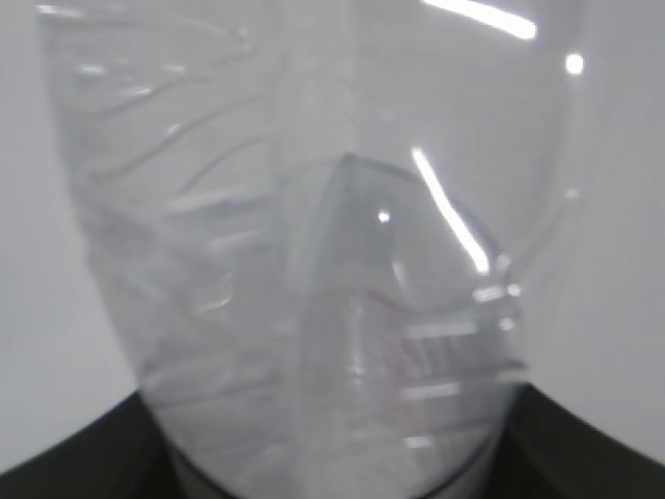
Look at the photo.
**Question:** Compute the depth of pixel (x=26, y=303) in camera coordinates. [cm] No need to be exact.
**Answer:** around 30 cm

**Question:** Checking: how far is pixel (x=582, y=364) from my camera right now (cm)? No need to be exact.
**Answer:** around 30 cm

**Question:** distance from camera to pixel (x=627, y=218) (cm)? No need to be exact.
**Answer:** around 31 cm

